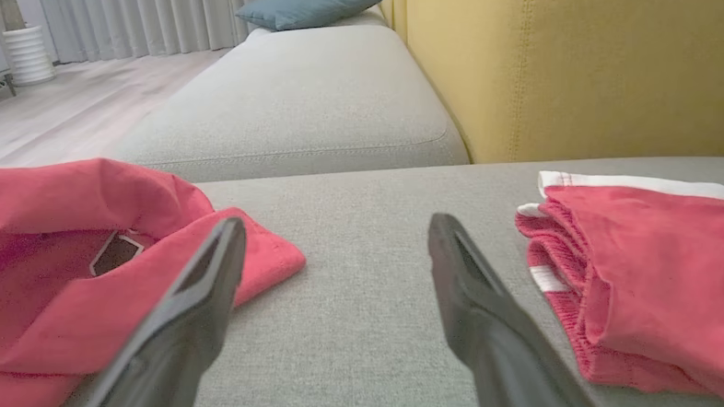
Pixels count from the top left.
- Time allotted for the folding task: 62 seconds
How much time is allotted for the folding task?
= The time allotted for the folding task is 62 seconds.
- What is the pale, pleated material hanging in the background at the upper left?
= It is a curtain.
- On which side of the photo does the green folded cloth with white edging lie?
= The folded cloth with white edging is red rather than green, and it lies on the right side.
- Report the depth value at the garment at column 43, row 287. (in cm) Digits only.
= 21.2
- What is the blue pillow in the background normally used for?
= Resting or supporting the head or back
